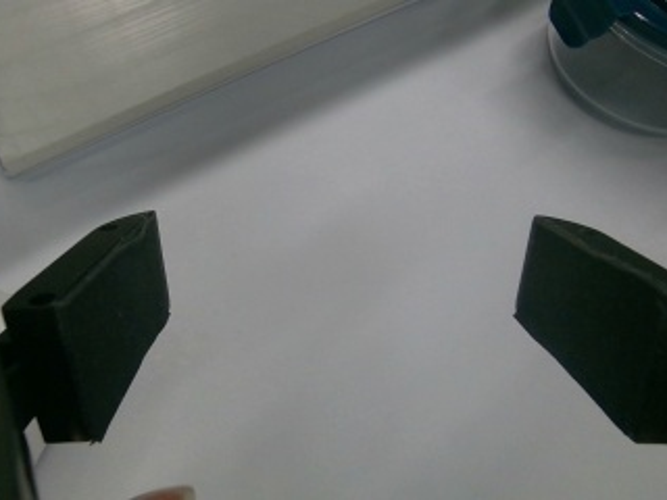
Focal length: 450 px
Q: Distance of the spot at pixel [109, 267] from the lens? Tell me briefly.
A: 3.1 inches or so.
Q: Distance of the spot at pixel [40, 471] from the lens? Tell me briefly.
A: 6.7 inches or so.
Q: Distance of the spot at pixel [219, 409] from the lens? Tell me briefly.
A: 7.5 inches or so.
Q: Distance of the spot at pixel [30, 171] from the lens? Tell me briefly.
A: 8.9 inches or so.
